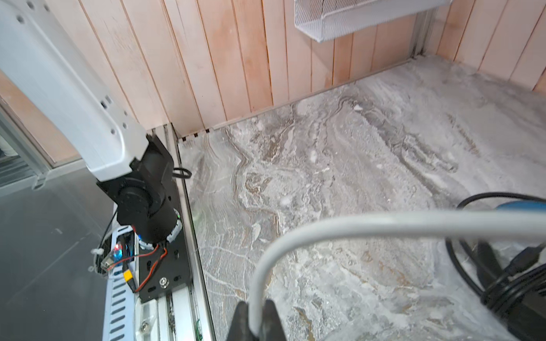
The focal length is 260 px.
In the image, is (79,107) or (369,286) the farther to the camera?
(369,286)

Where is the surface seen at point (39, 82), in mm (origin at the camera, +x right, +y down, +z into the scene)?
(-209, -74, 217)

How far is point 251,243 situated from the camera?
380mm

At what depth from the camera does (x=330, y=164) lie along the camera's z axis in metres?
0.477

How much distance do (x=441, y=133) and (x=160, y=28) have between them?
583 millimetres

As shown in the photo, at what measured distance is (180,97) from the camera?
619mm

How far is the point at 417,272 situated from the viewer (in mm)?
330

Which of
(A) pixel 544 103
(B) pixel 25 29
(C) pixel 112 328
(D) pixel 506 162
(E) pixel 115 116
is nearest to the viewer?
(B) pixel 25 29

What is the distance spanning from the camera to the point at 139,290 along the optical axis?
336 millimetres

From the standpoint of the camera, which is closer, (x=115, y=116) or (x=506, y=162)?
(x=115, y=116)

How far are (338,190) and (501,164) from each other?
253 millimetres

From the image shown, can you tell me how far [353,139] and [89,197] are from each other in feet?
1.708

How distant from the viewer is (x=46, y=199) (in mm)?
492

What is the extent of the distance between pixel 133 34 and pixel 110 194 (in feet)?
1.221

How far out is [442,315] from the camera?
0.298 m

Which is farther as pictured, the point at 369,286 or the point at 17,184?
the point at 17,184

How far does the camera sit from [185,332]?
0.307 m

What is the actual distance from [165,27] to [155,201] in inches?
15.17

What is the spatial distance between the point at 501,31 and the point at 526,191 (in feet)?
1.342

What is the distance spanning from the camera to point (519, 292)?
0.814ft

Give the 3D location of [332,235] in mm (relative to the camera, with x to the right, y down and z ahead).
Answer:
(15, 15, 68)

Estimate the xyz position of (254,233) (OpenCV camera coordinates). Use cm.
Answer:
(-3.0, 8.7, 39.2)

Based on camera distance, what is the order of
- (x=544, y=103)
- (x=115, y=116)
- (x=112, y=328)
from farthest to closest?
(x=544, y=103) > (x=112, y=328) > (x=115, y=116)
